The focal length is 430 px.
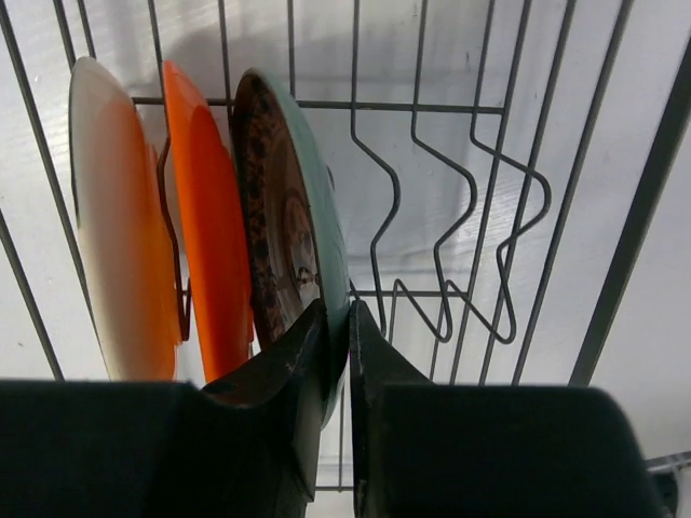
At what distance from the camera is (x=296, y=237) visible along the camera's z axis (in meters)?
0.18

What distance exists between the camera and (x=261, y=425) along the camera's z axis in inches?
2.14

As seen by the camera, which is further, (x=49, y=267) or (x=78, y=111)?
(x=49, y=267)

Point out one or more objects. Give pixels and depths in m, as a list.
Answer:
- solid orange plate (211, 227): 0.135 m
- teal-green plate (319, 205): 0.130 m
- cream plate (108, 227): 0.129 m
- rack (454, 194): 0.239 m

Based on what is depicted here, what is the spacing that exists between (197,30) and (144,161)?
0.275ft

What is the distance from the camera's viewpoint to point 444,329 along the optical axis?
28.4 cm

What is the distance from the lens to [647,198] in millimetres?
248

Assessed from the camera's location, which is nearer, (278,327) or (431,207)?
(278,327)

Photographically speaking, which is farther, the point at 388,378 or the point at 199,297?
the point at 199,297

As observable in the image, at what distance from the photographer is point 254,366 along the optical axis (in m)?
0.09

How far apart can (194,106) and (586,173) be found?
0.693ft

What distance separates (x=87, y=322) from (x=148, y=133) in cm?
14.3

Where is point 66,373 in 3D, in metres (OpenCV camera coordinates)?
(-0.202, 0.080, 0.298)

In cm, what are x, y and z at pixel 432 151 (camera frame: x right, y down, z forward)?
(4.4, -5.8, 22.8)

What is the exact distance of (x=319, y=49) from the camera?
20.2 cm

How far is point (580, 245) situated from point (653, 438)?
0.21m

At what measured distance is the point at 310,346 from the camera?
103 millimetres

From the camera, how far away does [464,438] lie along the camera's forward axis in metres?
0.03
